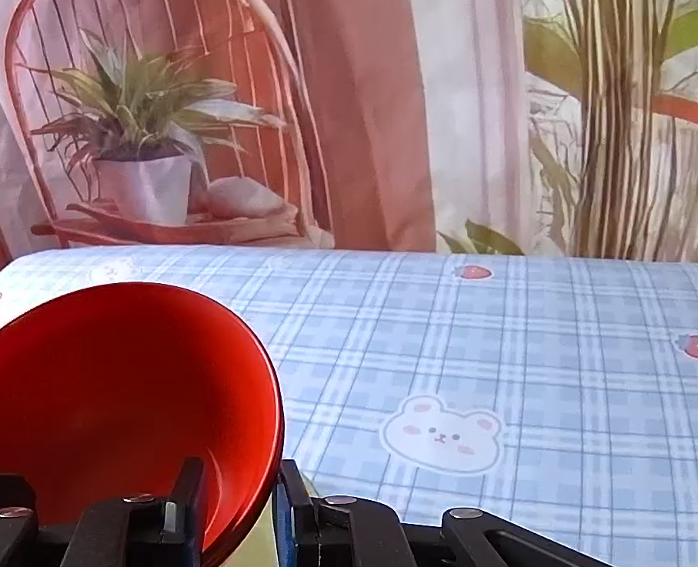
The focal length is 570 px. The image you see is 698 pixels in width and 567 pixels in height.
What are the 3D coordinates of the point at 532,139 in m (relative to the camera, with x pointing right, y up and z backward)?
(0.173, 0.134, -0.507)

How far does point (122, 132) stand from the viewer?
63.5cm

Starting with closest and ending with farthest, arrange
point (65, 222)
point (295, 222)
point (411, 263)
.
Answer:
point (411, 263) → point (295, 222) → point (65, 222)

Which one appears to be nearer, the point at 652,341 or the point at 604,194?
the point at 652,341

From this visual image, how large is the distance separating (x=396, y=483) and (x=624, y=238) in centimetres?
37.5

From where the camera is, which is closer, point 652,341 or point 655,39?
point 652,341

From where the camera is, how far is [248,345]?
165 mm

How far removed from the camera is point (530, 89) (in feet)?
1.592

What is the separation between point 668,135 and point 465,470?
36.4cm

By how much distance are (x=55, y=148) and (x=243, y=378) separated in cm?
66.3

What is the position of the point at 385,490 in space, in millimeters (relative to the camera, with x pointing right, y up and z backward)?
(21, -106, -286)

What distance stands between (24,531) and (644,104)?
53.1 centimetres

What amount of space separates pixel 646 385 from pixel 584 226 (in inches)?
9.77

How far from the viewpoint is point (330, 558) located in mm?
90

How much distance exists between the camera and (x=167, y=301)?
18.1 cm

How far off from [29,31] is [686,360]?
29.77 inches

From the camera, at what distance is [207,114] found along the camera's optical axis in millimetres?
593

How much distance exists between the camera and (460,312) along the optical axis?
41.4 centimetres

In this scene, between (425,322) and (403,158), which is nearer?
(425,322)

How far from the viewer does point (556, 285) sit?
43.1 centimetres

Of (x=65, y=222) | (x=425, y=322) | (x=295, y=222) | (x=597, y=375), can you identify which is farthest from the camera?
(x=65, y=222)

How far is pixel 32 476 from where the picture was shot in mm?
163

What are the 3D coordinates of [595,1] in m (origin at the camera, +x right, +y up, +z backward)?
(0.217, 0.238, -0.414)
